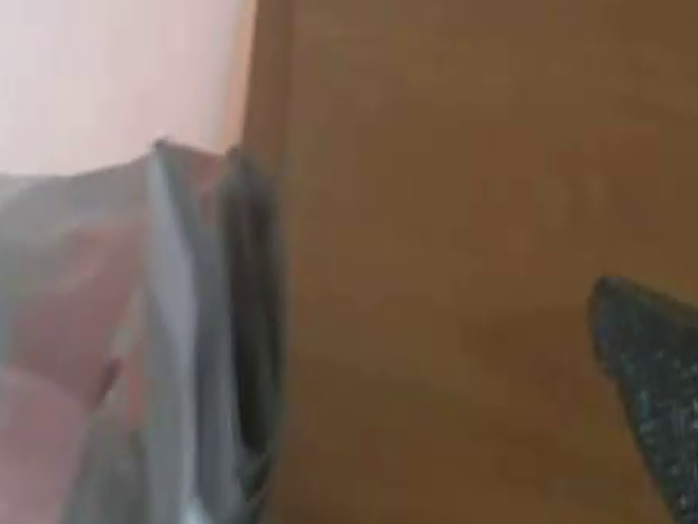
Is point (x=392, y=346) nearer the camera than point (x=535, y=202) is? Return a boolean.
True
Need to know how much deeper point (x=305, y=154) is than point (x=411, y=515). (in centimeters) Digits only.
4.4
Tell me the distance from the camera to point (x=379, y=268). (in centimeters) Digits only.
22.5
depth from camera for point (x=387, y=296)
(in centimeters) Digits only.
22.1
